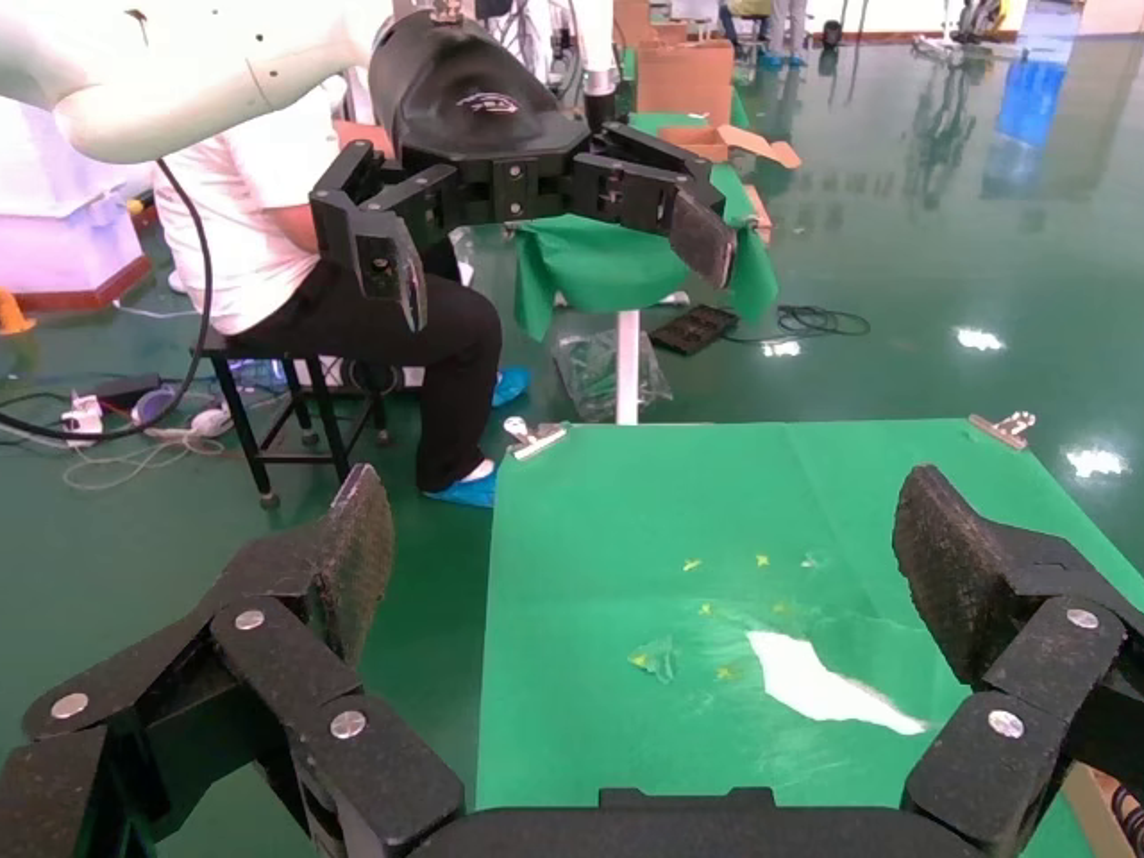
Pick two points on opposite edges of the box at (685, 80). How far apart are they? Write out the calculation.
Real size ≈ 36.5 cm
Edge pixels: (639, 78), (732, 83)
Apparent size = √((732 − 639)² + (83 − 78)²) = 93 px
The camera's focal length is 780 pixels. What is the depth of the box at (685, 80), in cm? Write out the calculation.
Depth = focal length × real size / apparent size = 780 × 36.5 / 93 = 306.1 cm
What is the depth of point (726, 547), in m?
0.777
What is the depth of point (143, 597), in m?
1.564
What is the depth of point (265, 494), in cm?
179.7
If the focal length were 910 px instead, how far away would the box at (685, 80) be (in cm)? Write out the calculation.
Depth = focal length × real size / apparent size = 910 × 36.5 / 93 = 357.2 cm
